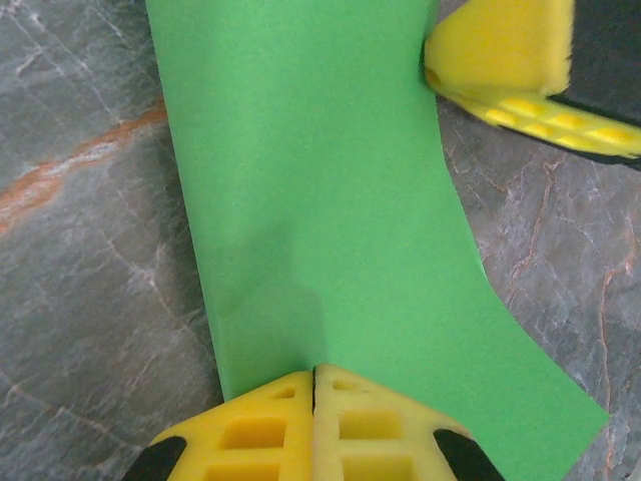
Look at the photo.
Measured from the camera, the surface at (247, 26) is 9.1 cm away.
Comparing the surface at (272, 264) and the surface at (394, 94), the smaller distance from the camera belongs to the surface at (272, 264).
The real-world distance between the surface at (542, 176) and the surface at (272, 264) is approximately 13.8 cm.
The image puts the surface at (362, 252) at a depth of 10.5 cm.
The image puts the surface at (574, 404) at a depth of 15.2 cm.
The vector from the surface at (362, 252) to the surface at (394, 94) has a length of 4.8 cm.
Relative to the camera, the surface at (542, 176) sits at a depth of 17.0 cm.
The surface at (517, 288) sits 15.0 cm from the camera.
